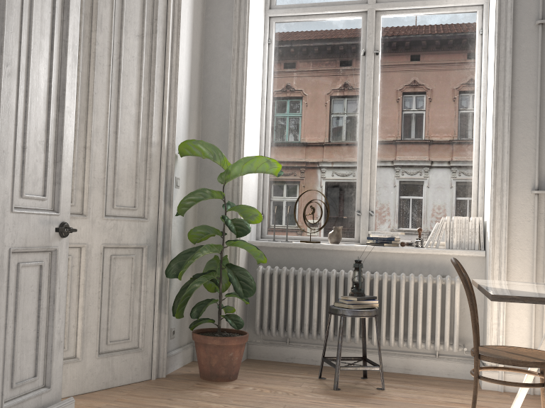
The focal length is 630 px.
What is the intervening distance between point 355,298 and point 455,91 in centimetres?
190

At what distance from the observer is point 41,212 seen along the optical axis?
2913 millimetres

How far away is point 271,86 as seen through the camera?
533 centimetres

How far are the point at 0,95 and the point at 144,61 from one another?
1.63m

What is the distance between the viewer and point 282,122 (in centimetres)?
531

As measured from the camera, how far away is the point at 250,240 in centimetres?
510

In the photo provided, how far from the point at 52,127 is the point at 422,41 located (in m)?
3.19

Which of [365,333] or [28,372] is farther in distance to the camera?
[365,333]

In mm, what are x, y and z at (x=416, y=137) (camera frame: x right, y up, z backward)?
(1142, 525, -5049)

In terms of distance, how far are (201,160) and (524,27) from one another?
2493 millimetres

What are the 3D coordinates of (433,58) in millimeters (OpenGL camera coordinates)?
(1269, 1153, -5053)

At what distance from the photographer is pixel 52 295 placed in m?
3.03

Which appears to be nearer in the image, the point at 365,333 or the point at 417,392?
the point at 417,392

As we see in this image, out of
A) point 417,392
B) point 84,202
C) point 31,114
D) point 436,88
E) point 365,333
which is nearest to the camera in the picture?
point 31,114

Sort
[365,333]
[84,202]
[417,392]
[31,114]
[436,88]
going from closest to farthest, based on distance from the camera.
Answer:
[31,114], [84,202], [417,392], [365,333], [436,88]

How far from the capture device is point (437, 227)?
4754mm

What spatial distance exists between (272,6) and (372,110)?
125 cm

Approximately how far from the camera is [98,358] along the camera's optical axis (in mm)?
3798

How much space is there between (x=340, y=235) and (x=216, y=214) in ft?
3.21

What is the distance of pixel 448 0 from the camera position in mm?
5006

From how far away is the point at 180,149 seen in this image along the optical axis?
436cm

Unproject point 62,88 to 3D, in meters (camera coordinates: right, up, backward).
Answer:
(-1.04, 0.57, -3.07)

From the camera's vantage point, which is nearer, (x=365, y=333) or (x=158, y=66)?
(x=158, y=66)
